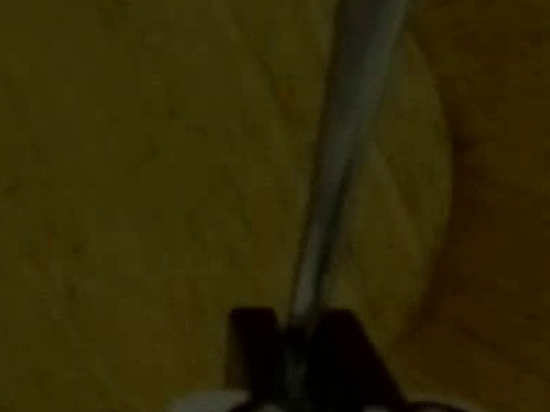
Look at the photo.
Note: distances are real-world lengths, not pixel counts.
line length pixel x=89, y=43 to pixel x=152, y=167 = 0.038 m.
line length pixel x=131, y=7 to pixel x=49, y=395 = 0.116 m.
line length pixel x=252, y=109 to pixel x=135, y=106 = 0.031 m.
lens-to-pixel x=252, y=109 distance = 0.279 m.
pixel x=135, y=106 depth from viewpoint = 0.272 m.
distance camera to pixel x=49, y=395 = 0.296 m.
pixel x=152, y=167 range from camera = 0.279 m.
